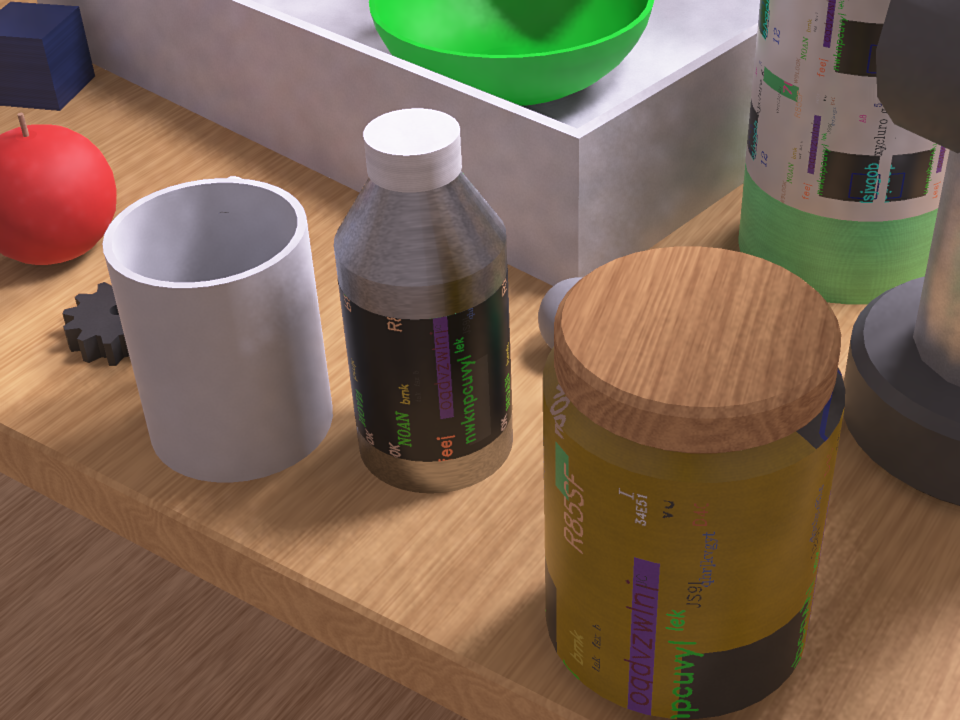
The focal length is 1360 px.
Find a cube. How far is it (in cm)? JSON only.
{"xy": [42, 55], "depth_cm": 70.2}
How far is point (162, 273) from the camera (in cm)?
49.8
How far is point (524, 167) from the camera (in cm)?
55.3
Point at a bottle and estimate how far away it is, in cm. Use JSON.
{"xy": [425, 310], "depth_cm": 43.0}
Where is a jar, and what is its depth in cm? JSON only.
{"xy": [687, 476], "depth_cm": 33.6}
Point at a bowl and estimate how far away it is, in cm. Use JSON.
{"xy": [514, 37], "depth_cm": 75.2}
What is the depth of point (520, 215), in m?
0.569
